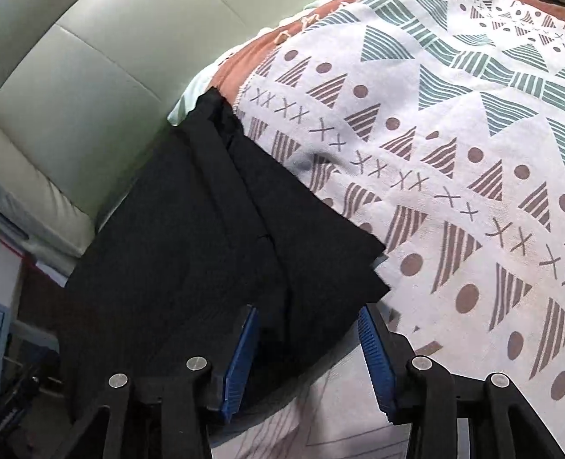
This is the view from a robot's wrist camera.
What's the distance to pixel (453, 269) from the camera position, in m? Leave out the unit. 0.142
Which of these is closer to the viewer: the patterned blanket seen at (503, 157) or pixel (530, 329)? pixel (530, 329)
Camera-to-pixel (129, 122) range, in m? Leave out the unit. 0.399
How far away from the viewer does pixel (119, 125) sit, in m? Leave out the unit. 0.391
